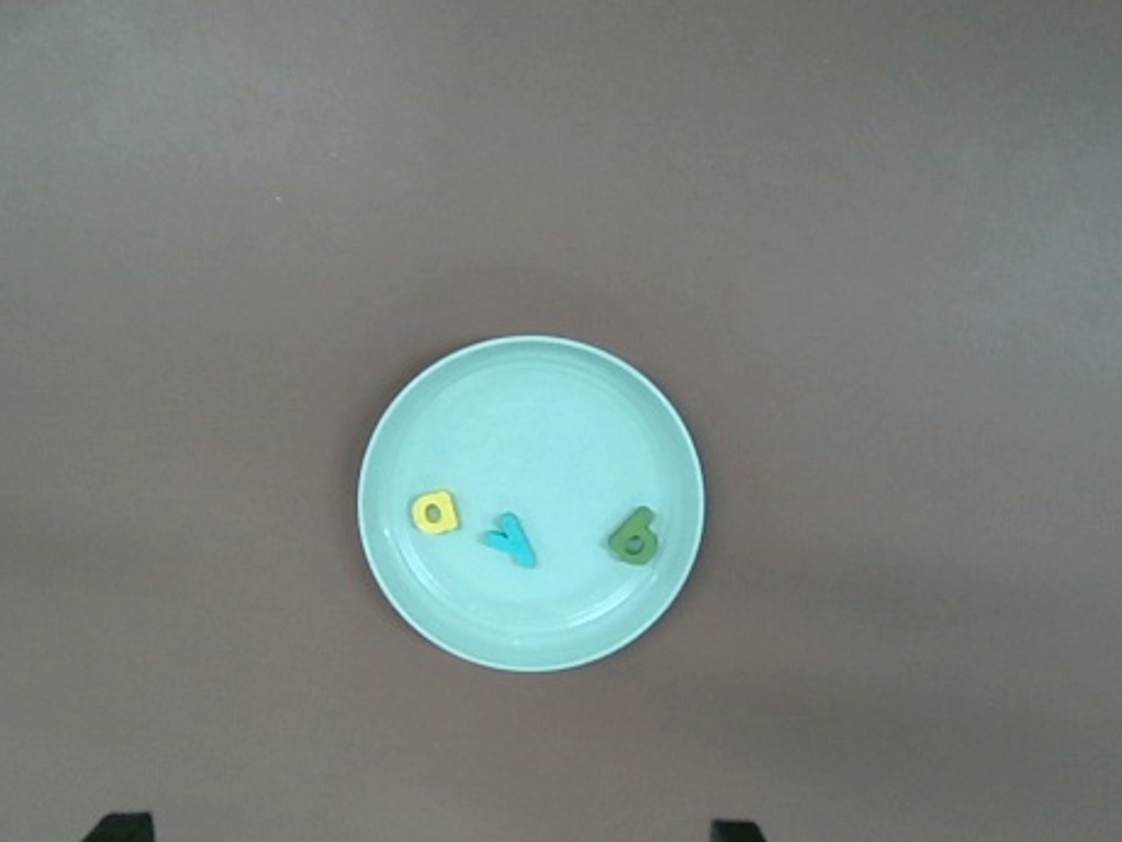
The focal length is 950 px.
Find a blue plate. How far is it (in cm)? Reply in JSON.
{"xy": [558, 451], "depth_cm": 55.2}
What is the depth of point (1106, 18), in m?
0.494
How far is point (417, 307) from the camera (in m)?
0.542
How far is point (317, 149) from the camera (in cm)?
52.5
